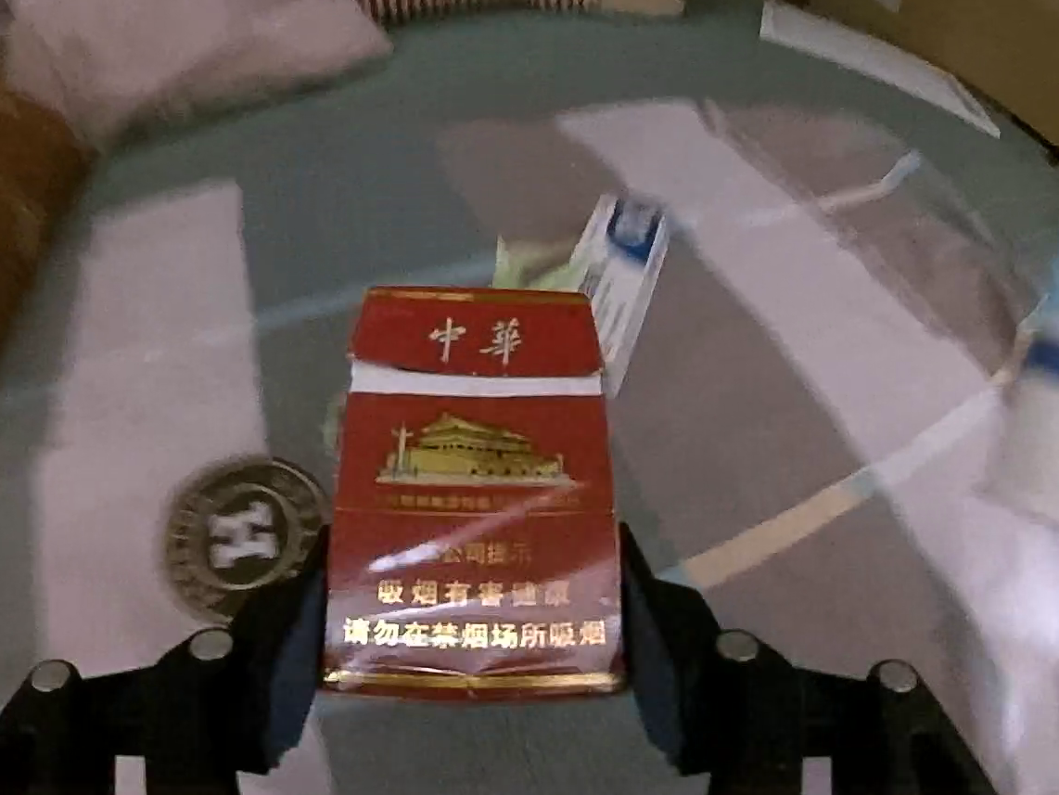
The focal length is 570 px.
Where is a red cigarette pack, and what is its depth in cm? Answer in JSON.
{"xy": [473, 485], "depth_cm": 11.2}
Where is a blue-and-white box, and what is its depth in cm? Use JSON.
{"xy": [629, 281], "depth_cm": 29.2}
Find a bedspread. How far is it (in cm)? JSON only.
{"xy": [144, 355], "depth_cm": 29.6}
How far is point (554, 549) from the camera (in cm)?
10.6
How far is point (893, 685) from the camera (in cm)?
5.9
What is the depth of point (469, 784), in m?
0.165
